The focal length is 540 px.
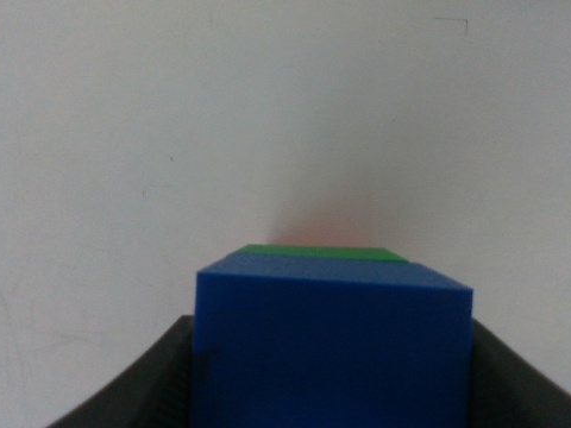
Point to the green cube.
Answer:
(321, 251)

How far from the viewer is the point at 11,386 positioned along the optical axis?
237 millimetres

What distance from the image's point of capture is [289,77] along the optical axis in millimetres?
243

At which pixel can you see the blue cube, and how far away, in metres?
(336, 345), 0.101 metres

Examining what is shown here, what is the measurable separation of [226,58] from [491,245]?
144 millimetres

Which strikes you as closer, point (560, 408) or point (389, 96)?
point (560, 408)

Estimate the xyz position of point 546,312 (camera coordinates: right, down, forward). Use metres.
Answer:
(0.113, 0.043, 0.234)

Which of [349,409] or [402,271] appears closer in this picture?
[349,409]

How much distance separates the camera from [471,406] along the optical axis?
10.1 centimetres

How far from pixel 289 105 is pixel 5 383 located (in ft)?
0.577

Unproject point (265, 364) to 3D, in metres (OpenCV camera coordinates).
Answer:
(-0.004, 0.028, 0.101)

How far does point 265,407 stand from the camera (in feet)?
0.329

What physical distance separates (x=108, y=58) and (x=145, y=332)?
124 mm

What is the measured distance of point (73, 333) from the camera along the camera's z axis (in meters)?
0.238

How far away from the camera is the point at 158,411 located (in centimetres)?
8.9

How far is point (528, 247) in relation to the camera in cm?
23.6

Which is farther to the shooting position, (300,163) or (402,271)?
(300,163)

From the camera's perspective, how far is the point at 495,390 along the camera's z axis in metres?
0.092

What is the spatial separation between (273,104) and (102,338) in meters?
0.129
